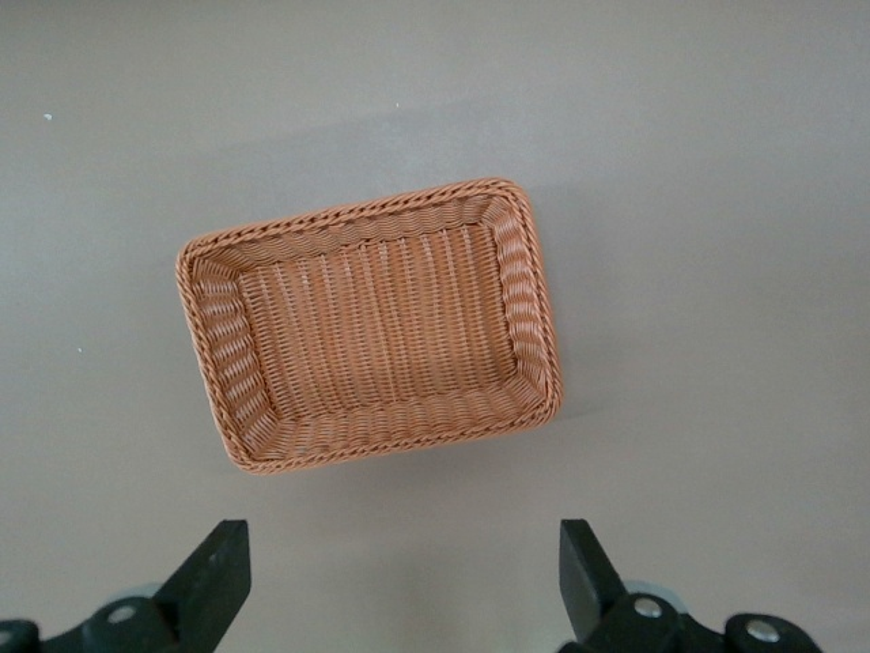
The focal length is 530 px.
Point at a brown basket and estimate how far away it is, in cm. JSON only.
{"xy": [382, 325], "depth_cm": 55.9}
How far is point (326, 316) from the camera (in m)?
0.556
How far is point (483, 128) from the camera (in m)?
0.530
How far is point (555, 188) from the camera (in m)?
0.539
